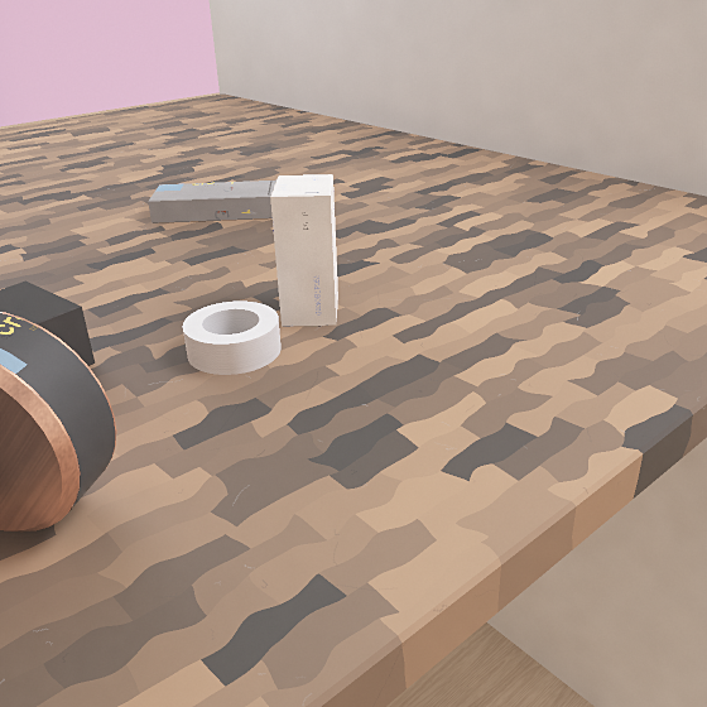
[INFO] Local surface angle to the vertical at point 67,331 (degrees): 0 degrees
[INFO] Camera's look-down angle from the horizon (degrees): 29 degrees
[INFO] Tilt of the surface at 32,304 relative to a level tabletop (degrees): 0 degrees
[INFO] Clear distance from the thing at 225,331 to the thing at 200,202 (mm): 206mm
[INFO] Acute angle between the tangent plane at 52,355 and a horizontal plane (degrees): 44 degrees
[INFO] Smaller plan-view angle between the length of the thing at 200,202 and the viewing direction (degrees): 89 degrees
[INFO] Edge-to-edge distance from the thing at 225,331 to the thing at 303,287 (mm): 11mm
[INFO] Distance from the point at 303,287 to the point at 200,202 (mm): 226mm
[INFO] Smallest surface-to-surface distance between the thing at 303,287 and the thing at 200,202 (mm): 165mm
